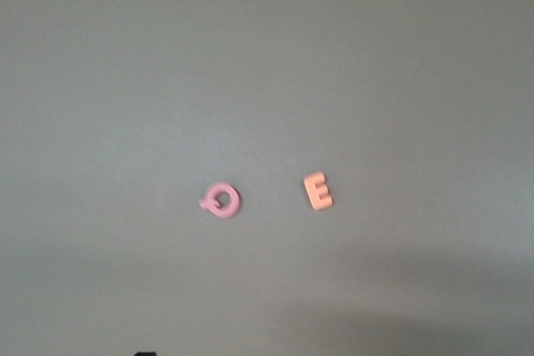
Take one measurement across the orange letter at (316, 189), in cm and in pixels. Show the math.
True span ≈ 3.4 cm
Opposite edges: (312, 175), (323, 208)
Span in pixels = √((323 - 312)² + (208 - 175)²) = 35 px
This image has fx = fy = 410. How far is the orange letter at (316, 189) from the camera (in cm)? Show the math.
Distance from the camera = focal length · true span / span in pixels = 410 · 3.4 / 35 = 39.8 cm
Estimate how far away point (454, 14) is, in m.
0.396
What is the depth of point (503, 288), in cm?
40.4
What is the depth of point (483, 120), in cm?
39.8
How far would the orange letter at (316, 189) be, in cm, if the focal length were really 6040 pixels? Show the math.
Distance from the camera = focal length · true span / span in pixels = 6040 · 3.4 / 35 = 586.7 cm
